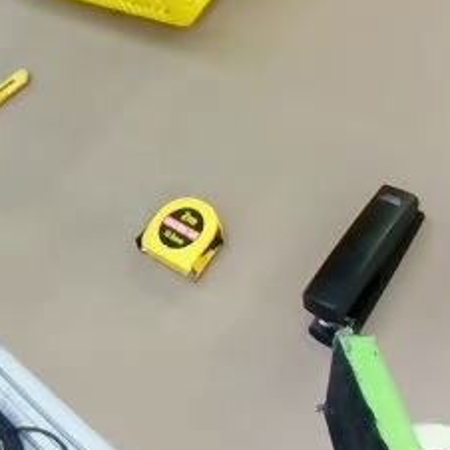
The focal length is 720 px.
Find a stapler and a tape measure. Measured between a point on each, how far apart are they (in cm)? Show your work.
Stapler: at (365, 251), depth ≈ 46.3 cm
Tape measure: at (180, 235), depth ≈ 56.9 cm
Gap in the image plane ≈ 11.7 cm
Depth gap = 56.9 − 46.3 = 10.6 cm
Straight-line distance = √(gap in the image plane² + depth gap²) = √(11.7² + 10.6²) = 15.8 cm
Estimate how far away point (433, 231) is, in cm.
49.3
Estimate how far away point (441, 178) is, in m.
0.515
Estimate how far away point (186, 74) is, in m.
0.709
